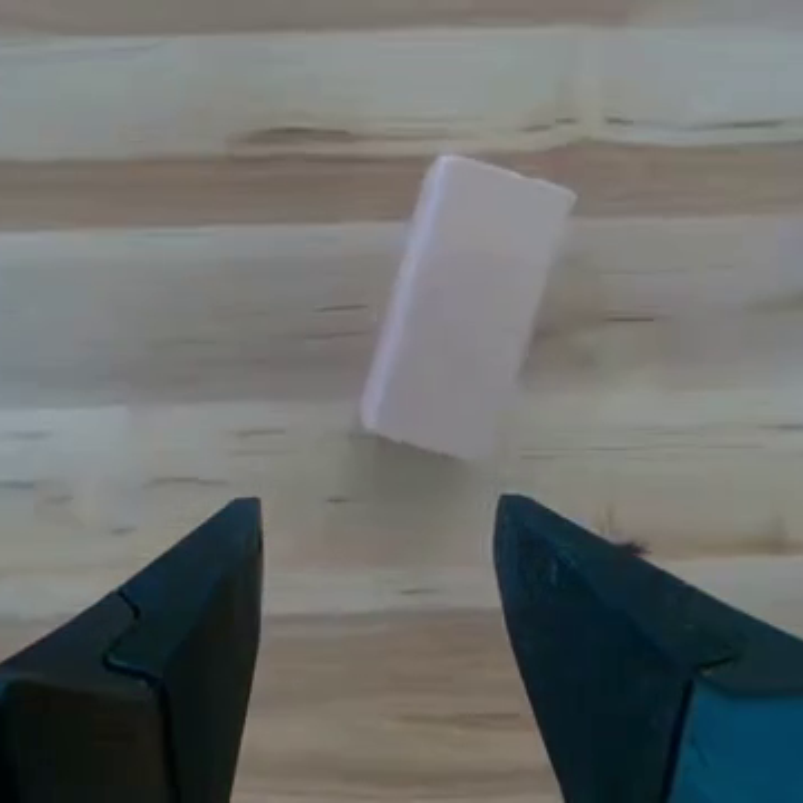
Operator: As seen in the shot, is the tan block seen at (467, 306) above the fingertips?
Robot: yes
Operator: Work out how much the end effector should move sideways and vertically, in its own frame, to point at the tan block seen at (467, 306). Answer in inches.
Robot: 0.8 to the right, 0.8 up
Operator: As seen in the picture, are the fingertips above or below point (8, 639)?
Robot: above
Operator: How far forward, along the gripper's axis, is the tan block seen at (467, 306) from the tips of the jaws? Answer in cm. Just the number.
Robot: 5.5
